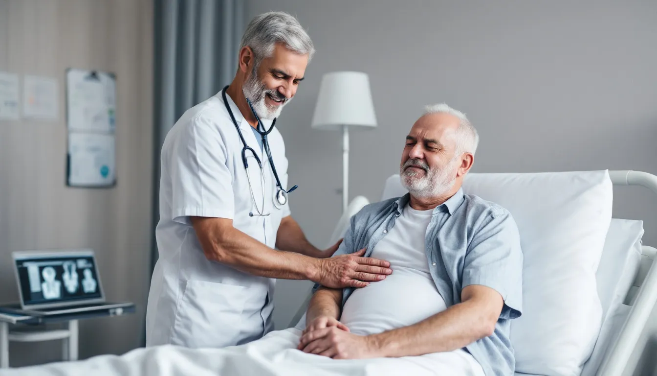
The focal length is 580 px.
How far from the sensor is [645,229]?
2.02m

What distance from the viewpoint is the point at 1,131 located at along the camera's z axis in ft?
8.86

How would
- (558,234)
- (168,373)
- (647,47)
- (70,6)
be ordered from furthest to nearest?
(70,6), (647,47), (558,234), (168,373)

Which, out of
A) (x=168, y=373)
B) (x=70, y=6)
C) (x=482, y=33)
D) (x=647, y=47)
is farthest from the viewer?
(x=70, y=6)

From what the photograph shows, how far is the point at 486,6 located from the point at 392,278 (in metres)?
1.46

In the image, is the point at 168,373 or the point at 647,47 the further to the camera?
the point at 647,47

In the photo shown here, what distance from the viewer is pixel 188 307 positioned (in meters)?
1.46

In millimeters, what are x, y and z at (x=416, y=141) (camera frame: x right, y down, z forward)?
(245, -131, 1616)

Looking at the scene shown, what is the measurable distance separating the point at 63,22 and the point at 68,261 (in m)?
1.21

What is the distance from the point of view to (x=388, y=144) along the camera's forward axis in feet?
8.82

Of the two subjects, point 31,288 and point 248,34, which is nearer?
point 248,34

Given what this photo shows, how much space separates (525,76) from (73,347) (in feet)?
7.21

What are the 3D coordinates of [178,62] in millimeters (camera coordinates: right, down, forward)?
(-784, -656, 3021)

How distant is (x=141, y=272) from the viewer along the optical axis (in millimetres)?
3193

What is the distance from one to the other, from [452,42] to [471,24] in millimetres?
106

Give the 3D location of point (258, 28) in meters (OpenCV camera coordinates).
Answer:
(-0.19, -0.43, 1.54)

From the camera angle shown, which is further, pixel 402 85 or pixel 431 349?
pixel 402 85

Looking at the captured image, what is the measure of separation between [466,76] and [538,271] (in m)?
1.21

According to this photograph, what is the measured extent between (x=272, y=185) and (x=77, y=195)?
67.2 inches

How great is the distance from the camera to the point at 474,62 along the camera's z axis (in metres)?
2.43

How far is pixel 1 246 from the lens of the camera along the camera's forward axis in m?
2.69

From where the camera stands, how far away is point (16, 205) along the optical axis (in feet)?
9.02

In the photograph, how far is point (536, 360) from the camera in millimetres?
1366
